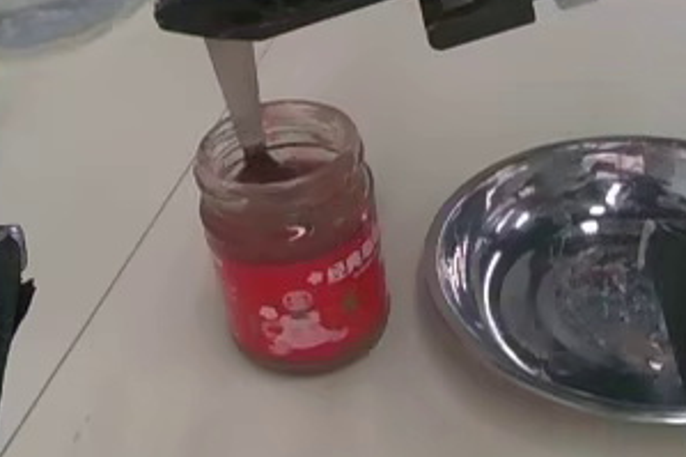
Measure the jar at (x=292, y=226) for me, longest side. Along its longest axis, the jar at (x=292, y=226) measures 8.7 centimeters.
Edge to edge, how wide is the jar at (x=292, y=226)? The jar at (x=292, y=226) is approximately 5.2 centimeters in width.
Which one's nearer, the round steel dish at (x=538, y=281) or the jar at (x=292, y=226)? Between the jar at (x=292, y=226) and the round steel dish at (x=538, y=281), the nearer to the camera turns out to be the jar.
